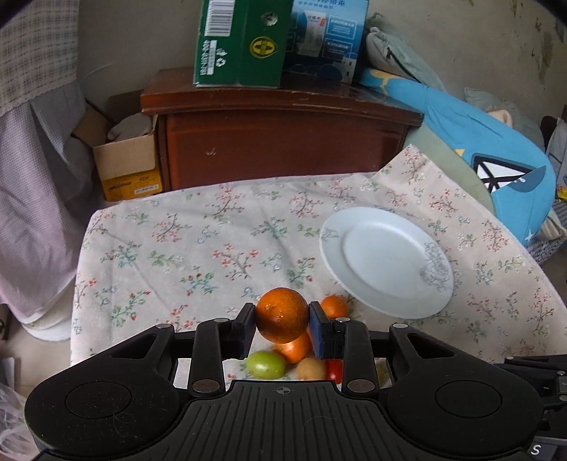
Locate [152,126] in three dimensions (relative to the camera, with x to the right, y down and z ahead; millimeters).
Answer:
(-295, -265, 497)

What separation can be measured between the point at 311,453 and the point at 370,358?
4.1cm

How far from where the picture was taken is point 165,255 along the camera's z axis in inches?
11.96

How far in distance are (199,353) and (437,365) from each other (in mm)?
73

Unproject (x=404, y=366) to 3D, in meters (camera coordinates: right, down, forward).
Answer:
(0.037, 0.037, 0.069)

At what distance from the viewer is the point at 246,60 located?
0.905 feet

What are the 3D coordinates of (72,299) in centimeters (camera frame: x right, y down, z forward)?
(-48.1, 12.4, 44.7)

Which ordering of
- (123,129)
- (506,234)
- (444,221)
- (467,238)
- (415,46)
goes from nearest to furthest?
(506,234) < (467,238) < (444,221) < (123,129) < (415,46)

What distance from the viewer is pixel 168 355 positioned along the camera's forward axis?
81 millimetres

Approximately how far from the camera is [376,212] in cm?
41.1

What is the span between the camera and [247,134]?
36.4 centimetres

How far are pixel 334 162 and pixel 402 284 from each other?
25.5 cm

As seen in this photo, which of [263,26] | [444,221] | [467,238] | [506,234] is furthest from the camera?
[444,221]

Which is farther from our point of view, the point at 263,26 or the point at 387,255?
the point at 387,255

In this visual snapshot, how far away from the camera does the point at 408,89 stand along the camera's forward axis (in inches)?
17.76

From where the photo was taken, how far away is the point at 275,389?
61mm

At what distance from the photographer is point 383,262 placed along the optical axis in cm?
34.3

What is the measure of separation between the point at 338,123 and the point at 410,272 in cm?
26.2

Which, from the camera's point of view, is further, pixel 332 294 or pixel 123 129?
pixel 123 129

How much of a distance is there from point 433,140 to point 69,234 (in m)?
0.723

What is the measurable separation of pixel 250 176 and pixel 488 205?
1.331 feet

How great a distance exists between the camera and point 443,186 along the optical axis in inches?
16.02

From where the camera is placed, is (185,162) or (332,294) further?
(185,162)
